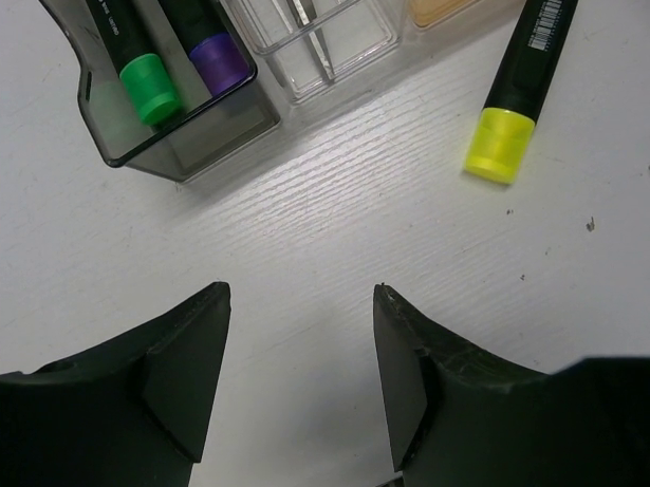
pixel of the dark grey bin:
column 184, row 147
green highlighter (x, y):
column 145, row 70
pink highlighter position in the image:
can't see any pink highlighter
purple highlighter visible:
yes
